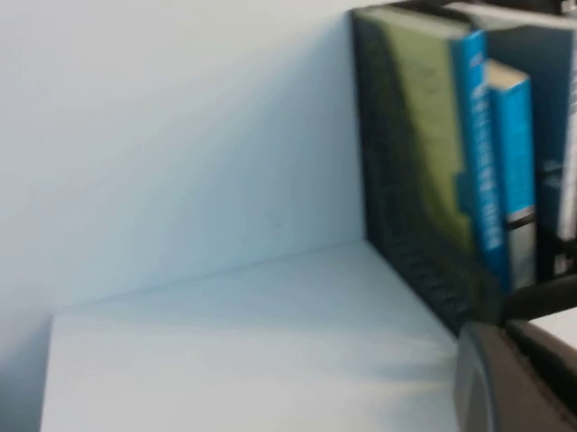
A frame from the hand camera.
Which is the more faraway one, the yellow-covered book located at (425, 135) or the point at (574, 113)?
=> yellow-covered book located at (425, 135)
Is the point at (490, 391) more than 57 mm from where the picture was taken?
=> Yep.
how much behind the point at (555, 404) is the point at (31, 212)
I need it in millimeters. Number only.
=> 469
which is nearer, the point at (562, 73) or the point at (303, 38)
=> point at (562, 73)
